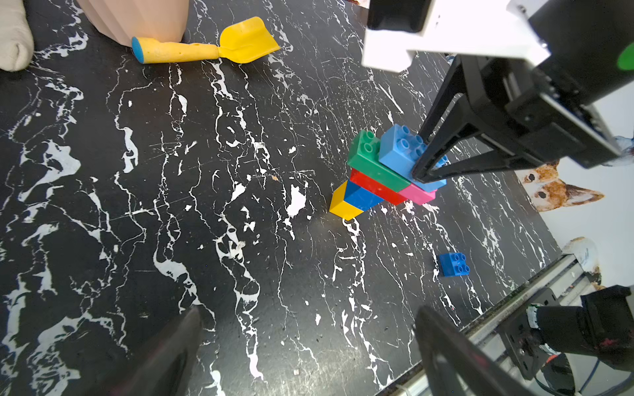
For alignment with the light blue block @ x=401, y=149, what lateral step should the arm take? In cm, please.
right 8.0
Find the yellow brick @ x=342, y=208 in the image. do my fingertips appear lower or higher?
lower
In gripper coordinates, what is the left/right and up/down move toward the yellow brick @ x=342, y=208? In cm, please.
right 4.2, down 6.1
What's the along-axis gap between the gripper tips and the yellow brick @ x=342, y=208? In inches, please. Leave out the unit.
7.5
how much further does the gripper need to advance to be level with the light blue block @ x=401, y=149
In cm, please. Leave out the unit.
12.6
